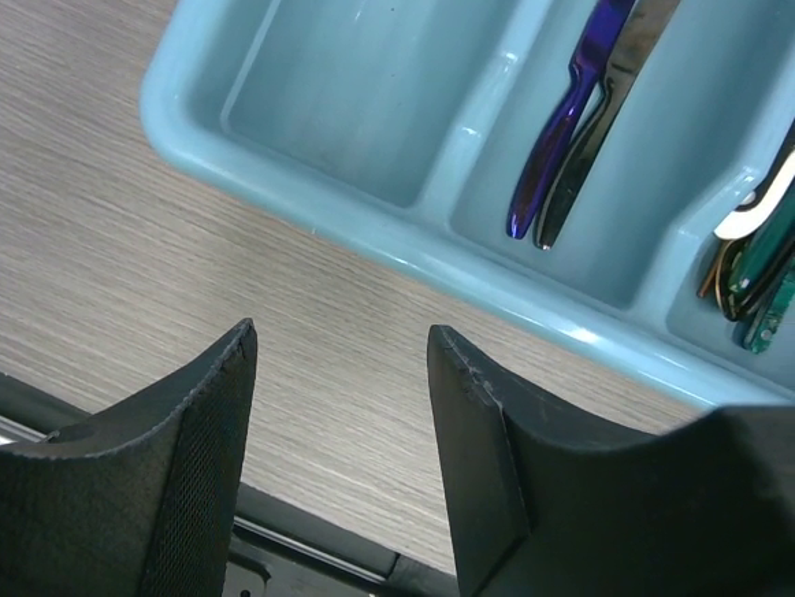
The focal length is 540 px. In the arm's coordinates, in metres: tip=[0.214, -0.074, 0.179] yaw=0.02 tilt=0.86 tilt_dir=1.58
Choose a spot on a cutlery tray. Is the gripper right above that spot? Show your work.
Cutlery tray: at (361, 86)
Going straight down, the gripper lands at: (343, 298)
Offset right in the image ≈ 0.009 m
Offset up in the image ≈ 0.122 m
Image right, in the arm's axes = (cos(yaw), sin(yaw)) = (cos(0.02), sin(0.02)) = (1.000, 0.020)
Image up, in the arm's axes = (-sin(yaw), cos(yaw)) = (-0.020, 1.000)
Move = offset right * image right + offset up * image up = 0.009 * (1.000, 0.020) + 0.122 * (-0.020, 1.000) = (0.007, 0.122) m
New position = tip + move = (0.214, -0.074) + (0.007, 0.122) = (0.221, 0.048) m
Length of the move = sqrt(0.007^2 + 0.122^2) = 0.122 m
Lined up (within 0.02 m)? 0.122 >= 0.02, so no
